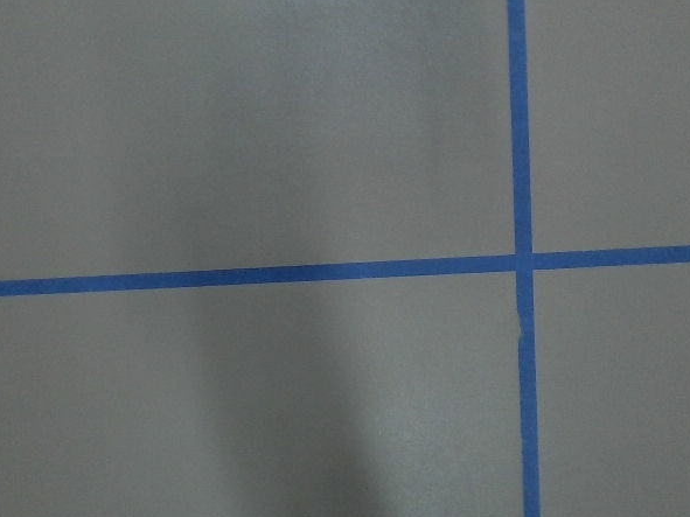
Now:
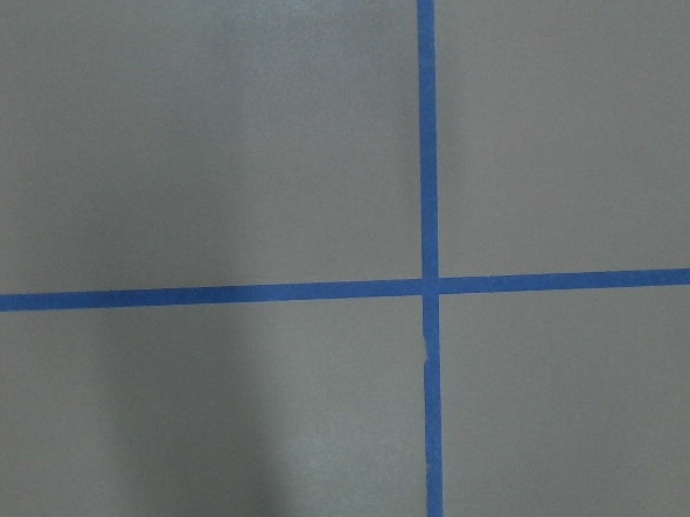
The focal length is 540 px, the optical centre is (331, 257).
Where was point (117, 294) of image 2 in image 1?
[218, 274]
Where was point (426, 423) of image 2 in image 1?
[521, 398]
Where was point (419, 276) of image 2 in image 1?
[512, 251]
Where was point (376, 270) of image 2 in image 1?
[468, 246]
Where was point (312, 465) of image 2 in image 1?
[406, 438]
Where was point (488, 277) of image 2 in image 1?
[584, 250]
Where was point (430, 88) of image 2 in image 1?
[520, 60]
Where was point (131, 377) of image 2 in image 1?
[232, 353]
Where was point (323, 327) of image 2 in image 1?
[416, 303]
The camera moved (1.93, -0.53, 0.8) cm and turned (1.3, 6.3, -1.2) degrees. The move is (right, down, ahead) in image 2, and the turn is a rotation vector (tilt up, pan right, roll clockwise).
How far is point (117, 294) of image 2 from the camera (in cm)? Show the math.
In image 1: (218, 274)
Lens distortion: small
Without the rotation = (218, 274) rotated by (-1.3, -6.3, 1.2) degrees = (154, 284)
Shift in x = 154 − 117 = 37 px
Pixels from centre = 154 − 331 = -177 px
Depth = (focal length × move right − pixels from centre × move ahead) ÷ shift = (540 × 1.93 − (-177) × 0.8) ÷ 37 = (1042.2 − (-141.6)) ÷ 37 = 1183.8 ÷ 37 = 32.0 cm
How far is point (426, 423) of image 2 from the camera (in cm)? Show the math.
In image 1: (521, 398)
Lens distortion: small
Without the rotation = (521, 398) rotated by (-1.3, -6.3, 1.2) degrees = (454, 410)
Shift in x = 454 − 426 = 28 px
Pixels from centre = 454 − 331 = 123 px
Depth = (focal length × move right − pixels from centre × move ahead) ÷ shift = (540 × 1.93 − 123 × 0.8) ÷ 28 = (1042.2 − 98.4) ÷ 28 = 943.8 ÷ 28 = 33.7 cm
